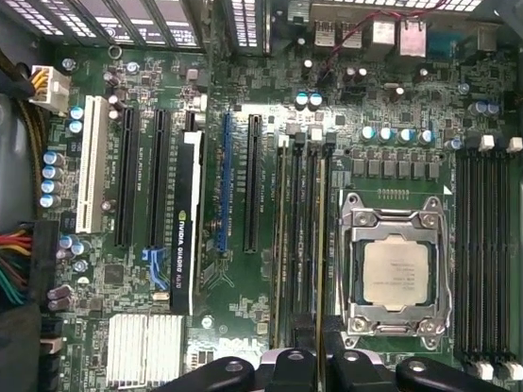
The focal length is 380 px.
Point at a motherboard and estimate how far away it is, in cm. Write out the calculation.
Location: (233, 196)
Edge pixels: (61, 228), (517, 219)
Span in pixels = √((517 − 61)² + (228 − 219)²) = 456 px
Real span ≈ 30.4 cm
Depth = focal length × real span / span in pixels = 380 × 30.4 / 456 = 25.3 cm
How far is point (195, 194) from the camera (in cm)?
17.9
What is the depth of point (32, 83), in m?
0.210
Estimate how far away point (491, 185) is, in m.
0.257
